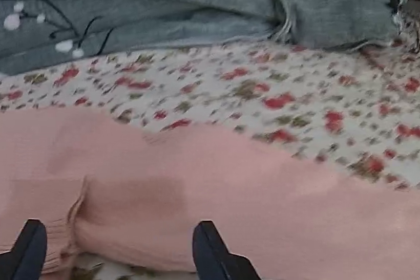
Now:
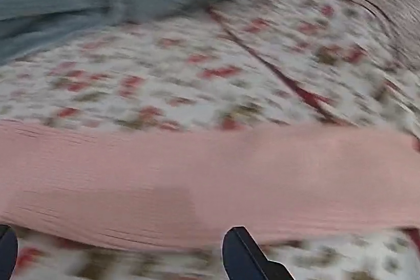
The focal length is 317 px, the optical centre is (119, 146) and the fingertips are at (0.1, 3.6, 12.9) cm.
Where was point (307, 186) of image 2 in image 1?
out of view
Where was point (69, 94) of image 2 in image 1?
[265, 111]
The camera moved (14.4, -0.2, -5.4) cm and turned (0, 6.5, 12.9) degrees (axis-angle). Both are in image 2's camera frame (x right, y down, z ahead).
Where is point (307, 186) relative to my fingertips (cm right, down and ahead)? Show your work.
Match in image 1: out of view, so can't triangulate
Estimated depth ≈ 15.1 cm
Right of the camera ≈ 10.3 cm
Down from the camera ≈ 2.2 cm
From the fingertips = (right, down, depth) − fingertips = (10.3, 2.2, 15.1) − (0.1, 3.6, 12.9) = (10.2, -1.4, 2.2) cm
Would the fingertips close on that exact spot? no
